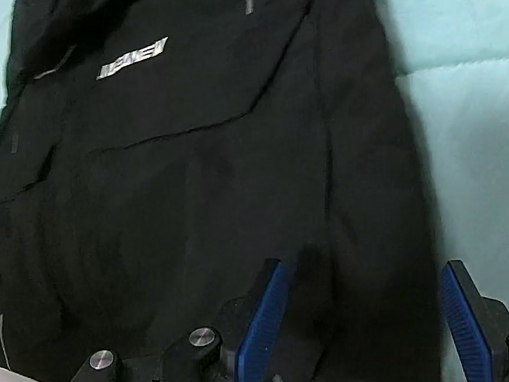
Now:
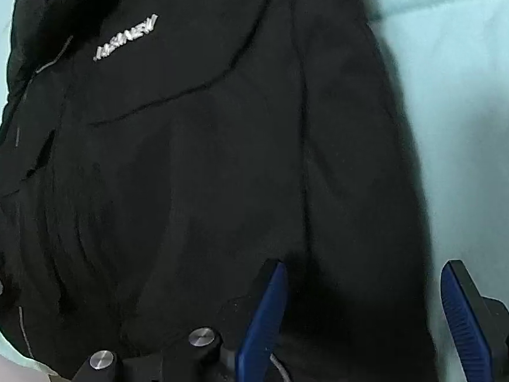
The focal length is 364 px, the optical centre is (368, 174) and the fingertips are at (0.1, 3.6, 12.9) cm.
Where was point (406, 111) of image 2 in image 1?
[430, 174]
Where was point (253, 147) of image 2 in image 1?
[273, 197]
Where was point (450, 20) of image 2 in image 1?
[477, 82]
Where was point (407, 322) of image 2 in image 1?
[416, 355]
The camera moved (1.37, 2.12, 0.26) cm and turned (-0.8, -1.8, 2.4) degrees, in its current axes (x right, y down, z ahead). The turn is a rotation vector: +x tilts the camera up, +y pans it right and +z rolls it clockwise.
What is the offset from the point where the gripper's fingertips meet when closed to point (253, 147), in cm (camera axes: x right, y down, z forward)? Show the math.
Same point in image 1: (273, 197)
Lens distortion: small
Corrected for the turn = (273, 197) rotated by (0.8, 1.8, -2.4) degrees = (286, 195)
Shift in y = 195 - 147 = 48 px
Pixels from centre = 195 - 174 = 21 px
Depth = (focal length · move down - pixels from centre · move ahead) / shift = (364 · 2.12 - 21 · 0.26) / 48 = (771.68 - 5.46) / 48 = 766.22 / 48 = 16.0 cm
Right of the camera ≈ -5.3 cm
Down from the camera ≈ -1.2 cm
From the fingertips = (right, down, depth) - fingertips = (-5.3, -1.2, 16.0) - (0.1, 3.6, 12.9) = (-5.4, -4.8, 3.1) cm
Would closing now pinch that exact spot? no
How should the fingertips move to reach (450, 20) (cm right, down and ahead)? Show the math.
Same point in image 1: (477, 82)
Lens distortion: too large to triangulate
Estimated depth ≈ 14.4 cm
Right of the camera ≈ 3.5 cm
Down from the camera ≈ -6.7 cm
From the fingertips = (right, down, depth) - fingertips = (3.5, -6.7, 14.4) - (0.1, 3.6, 12.9) = (3.4, -10.3, 1.5) cm
Would closing now pinch that exact spot? no
